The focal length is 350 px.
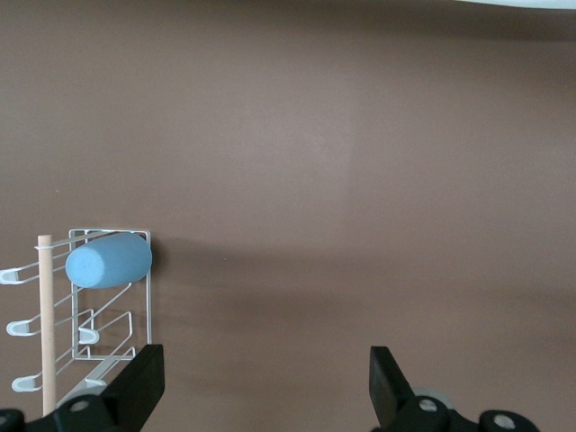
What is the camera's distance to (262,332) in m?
0.612

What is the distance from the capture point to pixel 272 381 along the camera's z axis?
2.039ft

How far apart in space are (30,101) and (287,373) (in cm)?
63.4

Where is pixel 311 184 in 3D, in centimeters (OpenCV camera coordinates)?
(3.5, -5.9, 58.7)

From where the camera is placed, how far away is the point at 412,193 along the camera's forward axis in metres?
0.590

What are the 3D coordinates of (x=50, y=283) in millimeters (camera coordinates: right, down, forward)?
(-299, 80, 430)

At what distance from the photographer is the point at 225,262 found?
599 millimetres

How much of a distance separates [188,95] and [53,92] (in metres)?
0.222

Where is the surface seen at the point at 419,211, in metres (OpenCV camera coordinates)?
(0.220, -0.014, 0.594)

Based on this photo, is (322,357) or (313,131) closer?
(313,131)

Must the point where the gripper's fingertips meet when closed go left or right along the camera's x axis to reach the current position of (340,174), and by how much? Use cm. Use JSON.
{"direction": "right", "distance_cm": 9.4}

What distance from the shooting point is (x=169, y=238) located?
59.4cm

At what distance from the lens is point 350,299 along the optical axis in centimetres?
60.8

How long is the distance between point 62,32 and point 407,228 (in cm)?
65.1

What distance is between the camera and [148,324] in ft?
1.987

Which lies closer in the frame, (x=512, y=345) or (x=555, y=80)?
(x=555, y=80)

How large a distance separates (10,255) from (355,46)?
2.234 feet

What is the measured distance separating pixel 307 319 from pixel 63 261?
43.1 cm

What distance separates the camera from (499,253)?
1.978 feet

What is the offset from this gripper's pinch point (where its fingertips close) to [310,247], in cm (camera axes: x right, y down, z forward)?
(4.3, -1.4, 43.3)

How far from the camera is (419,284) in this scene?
607mm

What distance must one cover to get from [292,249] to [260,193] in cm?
10.9

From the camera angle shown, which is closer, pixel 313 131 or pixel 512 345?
pixel 313 131

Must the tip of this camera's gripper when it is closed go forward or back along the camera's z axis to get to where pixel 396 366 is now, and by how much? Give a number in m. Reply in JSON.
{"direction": "back", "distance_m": 0.029}

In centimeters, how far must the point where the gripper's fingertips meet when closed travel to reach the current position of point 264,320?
46.2
